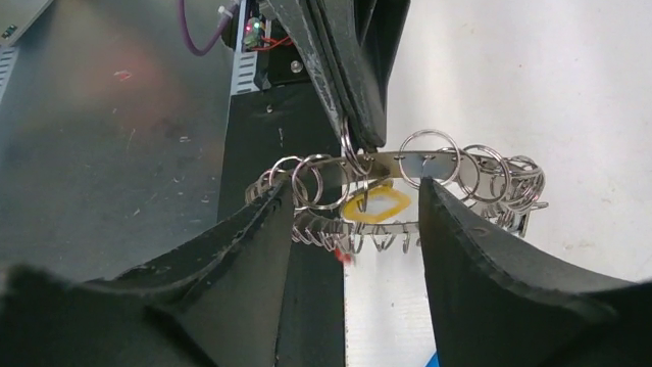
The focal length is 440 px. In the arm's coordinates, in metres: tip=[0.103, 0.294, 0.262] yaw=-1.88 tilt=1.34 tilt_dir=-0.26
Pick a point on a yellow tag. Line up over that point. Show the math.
Yellow tag: at (384, 192)
Spot straight below the gripper: (370, 213)
Error right in the picture ≈ 0.006 m
Error up in the picture ≈ 0.007 m
Picture right, in the arm's axes = (cos(yaw), sin(yaw)) = (cos(-1.88), sin(-1.88)) = (-0.304, -0.953)
Picture up, in the arm's axes = (-sin(yaw), cos(yaw)) = (0.953, -0.304)
Move = error right × picture right + error up × picture up = 0.006 × (-0.304, -0.953) + 0.007 × (0.953, -0.304) = (0.005, -0.008) m
Goal = tip + move = (0.103, 0.294) + (0.005, -0.008) = (0.108, 0.286) m
Length of the move = √(0.005² + (-0.008)²) = 0.009 m
Already lined up (within 0.02 m)? 0.009 < 0.02, so yes
